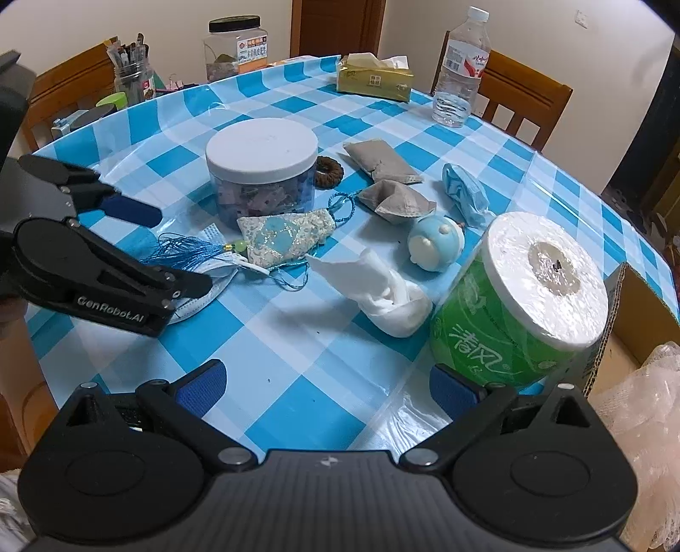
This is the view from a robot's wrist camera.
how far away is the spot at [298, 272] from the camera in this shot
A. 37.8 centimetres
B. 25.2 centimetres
B.
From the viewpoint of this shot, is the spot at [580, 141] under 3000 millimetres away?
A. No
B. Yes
B.
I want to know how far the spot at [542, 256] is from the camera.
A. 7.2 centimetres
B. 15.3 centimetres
B.
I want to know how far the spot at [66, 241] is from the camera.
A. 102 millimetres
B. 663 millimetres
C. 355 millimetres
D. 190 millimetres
A.
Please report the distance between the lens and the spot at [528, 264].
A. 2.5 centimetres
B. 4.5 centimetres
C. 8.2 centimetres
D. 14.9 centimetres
D.
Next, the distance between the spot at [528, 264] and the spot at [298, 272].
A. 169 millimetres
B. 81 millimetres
A.
